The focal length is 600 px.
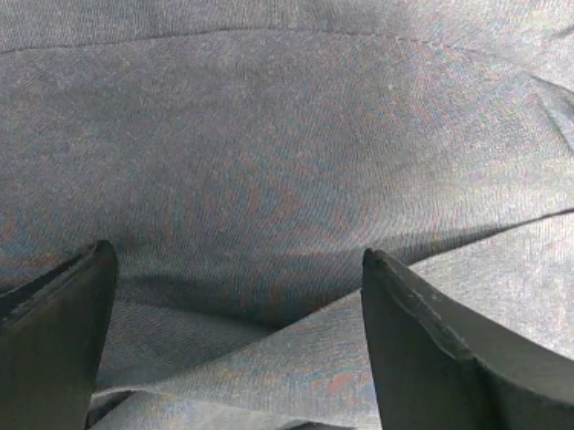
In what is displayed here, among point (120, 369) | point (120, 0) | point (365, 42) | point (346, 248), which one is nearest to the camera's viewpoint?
point (120, 0)

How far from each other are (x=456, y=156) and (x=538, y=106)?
0.086ft

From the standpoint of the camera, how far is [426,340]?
3.68 inches

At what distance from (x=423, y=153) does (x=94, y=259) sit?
9.2 cm

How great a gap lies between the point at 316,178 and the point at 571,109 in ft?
0.26

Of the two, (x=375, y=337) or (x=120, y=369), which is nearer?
(x=375, y=337)

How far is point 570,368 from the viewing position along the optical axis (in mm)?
81

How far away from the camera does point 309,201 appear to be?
0.534ft

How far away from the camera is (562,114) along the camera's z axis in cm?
17.1

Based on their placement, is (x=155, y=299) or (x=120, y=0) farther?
(x=155, y=299)

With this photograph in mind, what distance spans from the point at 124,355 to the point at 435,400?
97 millimetres

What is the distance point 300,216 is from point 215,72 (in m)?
0.05

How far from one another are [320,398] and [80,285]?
9.7cm

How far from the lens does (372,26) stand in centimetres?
13.7

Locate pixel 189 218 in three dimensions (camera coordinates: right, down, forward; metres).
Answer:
(-0.024, 0.001, 0.149)

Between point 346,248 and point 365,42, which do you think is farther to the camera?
point 346,248

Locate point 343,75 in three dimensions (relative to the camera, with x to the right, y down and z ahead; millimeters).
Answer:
(13, -33, 143)

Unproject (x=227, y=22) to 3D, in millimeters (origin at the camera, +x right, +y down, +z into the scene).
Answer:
(-12, -40, 123)

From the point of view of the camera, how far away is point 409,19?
140 mm

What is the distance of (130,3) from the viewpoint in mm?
113

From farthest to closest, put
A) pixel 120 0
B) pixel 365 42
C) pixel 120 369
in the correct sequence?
1. pixel 120 369
2. pixel 365 42
3. pixel 120 0

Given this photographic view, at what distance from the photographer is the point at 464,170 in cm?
17.6

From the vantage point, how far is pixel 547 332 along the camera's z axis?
241mm
